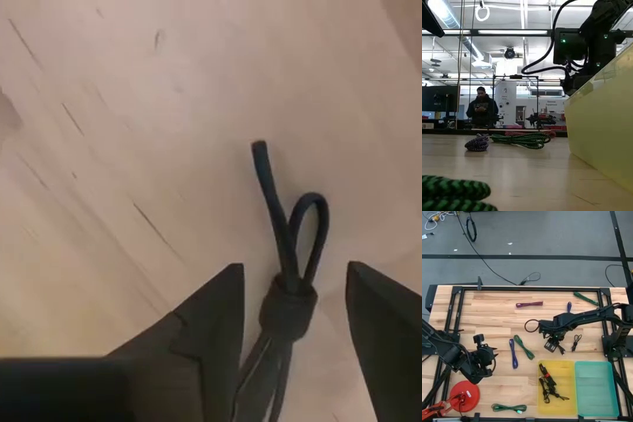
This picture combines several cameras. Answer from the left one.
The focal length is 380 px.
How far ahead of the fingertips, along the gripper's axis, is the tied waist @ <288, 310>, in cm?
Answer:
1.5 cm
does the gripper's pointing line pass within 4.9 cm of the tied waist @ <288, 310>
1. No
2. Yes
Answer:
2.
